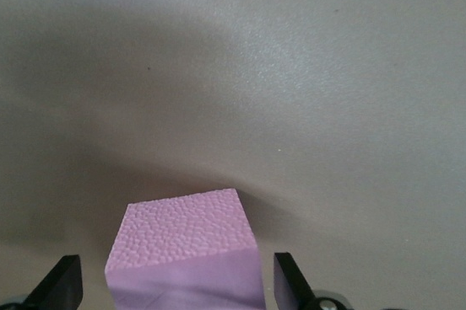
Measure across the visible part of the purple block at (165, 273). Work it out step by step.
True span ≈ 5.8 cm
Edges: (107, 281), (259, 262)
Apparent span = √((259 - 107)² + (281 - 262)²) = 153 px
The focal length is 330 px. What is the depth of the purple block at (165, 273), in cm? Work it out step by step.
Distance = focal length × true span / apparent span = 330 × 5.8 / 153 = 12.5 cm
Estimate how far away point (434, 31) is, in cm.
15.5
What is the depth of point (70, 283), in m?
0.14
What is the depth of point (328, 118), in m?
0.17
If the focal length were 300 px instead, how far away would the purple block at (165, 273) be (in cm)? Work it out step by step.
Distance = focal length × true span / apparent span = 300 × 5.8 / 153 = 11.4 cm
